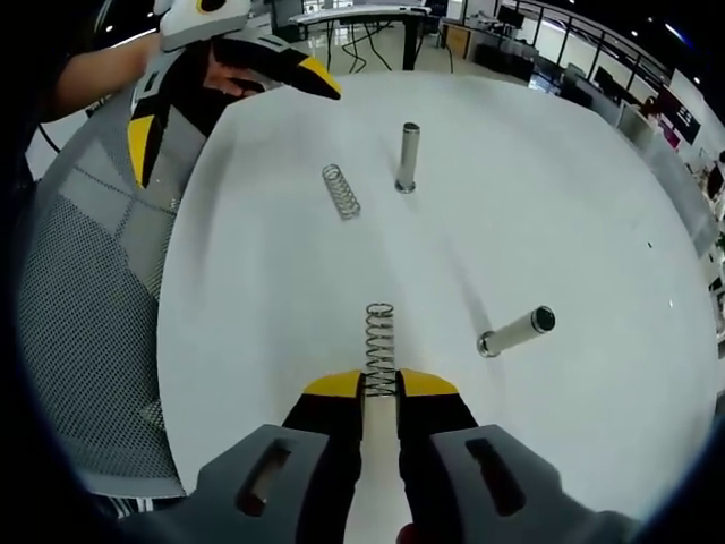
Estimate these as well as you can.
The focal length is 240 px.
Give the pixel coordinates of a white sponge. I can't answer that: there isn't a white sponge in the photo.
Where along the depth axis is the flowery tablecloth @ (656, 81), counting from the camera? This photo doesn't show any flowery tablecloth.
What's the extra depth of point (355, 138) beyond the pins @ (408, 158)? 66mm.
